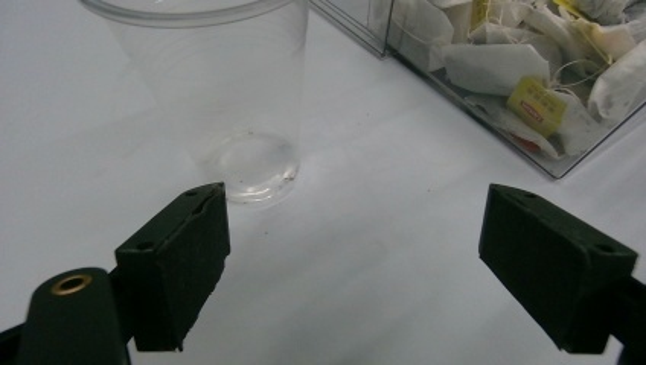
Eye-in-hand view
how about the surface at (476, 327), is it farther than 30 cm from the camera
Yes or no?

No

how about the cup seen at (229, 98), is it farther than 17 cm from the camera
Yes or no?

No

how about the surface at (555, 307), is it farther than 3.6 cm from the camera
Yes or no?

Yes

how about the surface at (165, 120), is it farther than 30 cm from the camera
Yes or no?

No

